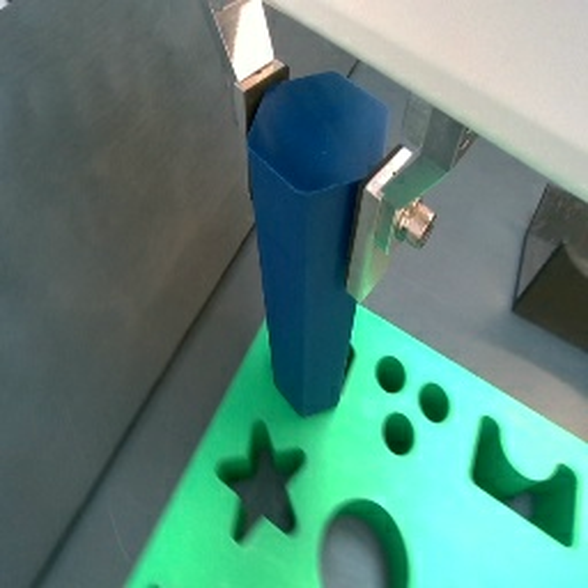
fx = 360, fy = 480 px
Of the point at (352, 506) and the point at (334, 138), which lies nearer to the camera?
The point at (334, 138).

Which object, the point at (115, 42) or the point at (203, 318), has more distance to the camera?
The point at (203, 318).

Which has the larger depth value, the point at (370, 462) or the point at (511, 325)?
The point at (511, 325).

